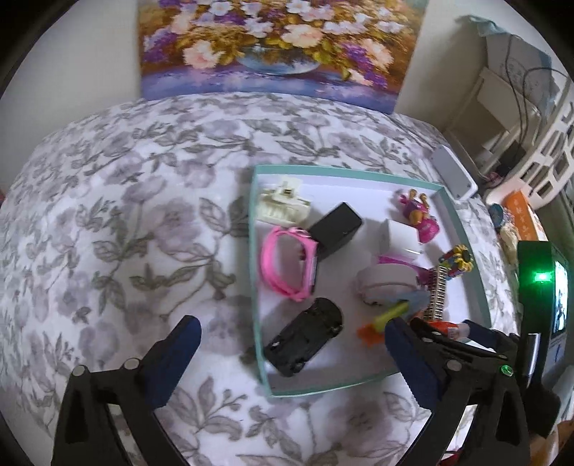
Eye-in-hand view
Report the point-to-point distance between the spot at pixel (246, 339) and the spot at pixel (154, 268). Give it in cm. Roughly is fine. About 12 cm
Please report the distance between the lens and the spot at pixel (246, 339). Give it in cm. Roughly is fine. About 19 cm
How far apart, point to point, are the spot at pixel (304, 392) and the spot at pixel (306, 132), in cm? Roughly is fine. About 35 cm
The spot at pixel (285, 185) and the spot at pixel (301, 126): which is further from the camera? The spot at pixel (301, 126)
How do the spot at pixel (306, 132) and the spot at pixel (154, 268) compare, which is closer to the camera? The spot at pixel (154, 268)
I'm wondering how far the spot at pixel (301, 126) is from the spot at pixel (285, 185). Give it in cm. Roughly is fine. About 19 cm
